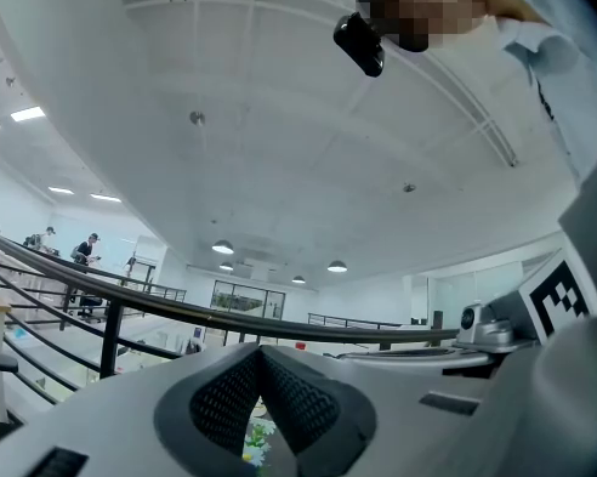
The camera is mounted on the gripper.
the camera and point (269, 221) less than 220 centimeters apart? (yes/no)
No

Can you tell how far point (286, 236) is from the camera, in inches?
Its depth is about 216.8 inches.

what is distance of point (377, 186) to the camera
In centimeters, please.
Maybe 360.9 centimeters.

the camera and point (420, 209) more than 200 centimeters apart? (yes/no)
Yes

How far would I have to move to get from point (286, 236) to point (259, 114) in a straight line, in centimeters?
That's roughly 357.6 centimeters.

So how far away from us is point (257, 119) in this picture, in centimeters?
Depth: 246.9 centimeters.

